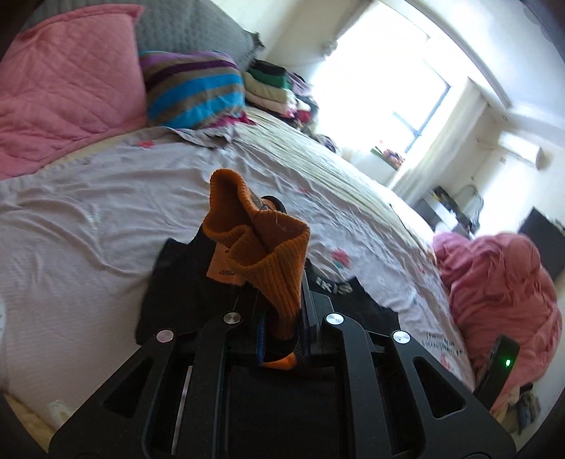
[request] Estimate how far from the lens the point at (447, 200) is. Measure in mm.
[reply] 2543 millimeters
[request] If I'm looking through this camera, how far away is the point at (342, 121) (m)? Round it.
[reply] 2.58 meters
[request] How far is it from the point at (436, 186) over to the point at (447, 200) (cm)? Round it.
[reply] 29 centimeters
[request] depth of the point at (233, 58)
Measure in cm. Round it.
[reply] 115 centimeters
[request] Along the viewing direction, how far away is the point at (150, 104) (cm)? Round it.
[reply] 50 centimeters
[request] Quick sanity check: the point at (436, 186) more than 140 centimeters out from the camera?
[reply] yes
